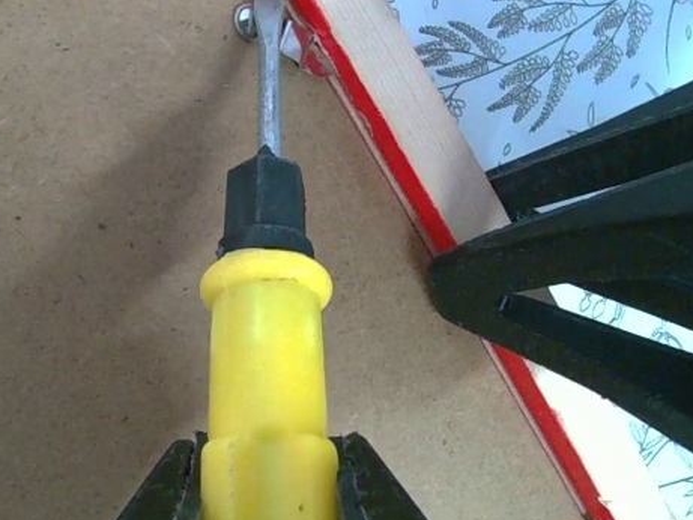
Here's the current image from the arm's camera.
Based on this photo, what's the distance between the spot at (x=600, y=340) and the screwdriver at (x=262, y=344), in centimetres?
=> About 7.4 centimetres.
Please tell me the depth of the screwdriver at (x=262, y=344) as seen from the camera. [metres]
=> About 0.084 metres.
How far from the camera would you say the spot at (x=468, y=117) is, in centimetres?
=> About 16.8 centimetres.
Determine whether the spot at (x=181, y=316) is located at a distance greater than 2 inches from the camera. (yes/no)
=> Yes.
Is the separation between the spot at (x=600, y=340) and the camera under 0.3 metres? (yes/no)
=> Yes.
